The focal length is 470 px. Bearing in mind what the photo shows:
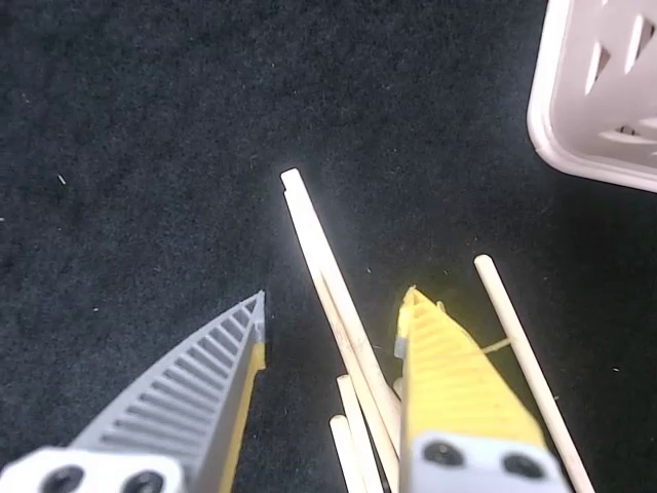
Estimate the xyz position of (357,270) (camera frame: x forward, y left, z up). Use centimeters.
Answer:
(16.1, -1.4, -1.1)

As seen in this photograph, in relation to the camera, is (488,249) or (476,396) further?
(488,249)

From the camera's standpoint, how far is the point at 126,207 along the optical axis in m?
0.158

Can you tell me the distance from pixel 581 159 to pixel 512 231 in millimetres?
33

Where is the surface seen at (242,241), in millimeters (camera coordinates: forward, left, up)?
(159, 25, -1)

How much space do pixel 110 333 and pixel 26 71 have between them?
0.304 ft

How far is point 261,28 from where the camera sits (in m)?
0.160

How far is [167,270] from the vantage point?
0.519 feet

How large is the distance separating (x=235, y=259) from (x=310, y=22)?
0.280 feet

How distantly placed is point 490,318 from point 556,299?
0.080ft

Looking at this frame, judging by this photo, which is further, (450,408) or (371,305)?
(371,305)

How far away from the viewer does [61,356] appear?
156 millimetres

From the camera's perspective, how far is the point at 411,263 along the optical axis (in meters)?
0.161

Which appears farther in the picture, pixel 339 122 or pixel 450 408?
pixel 339 122

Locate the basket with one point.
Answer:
(607, 92)

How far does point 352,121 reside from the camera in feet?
0.529

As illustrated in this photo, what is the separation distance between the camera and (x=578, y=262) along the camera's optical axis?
164mm

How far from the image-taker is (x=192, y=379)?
10.1 cm
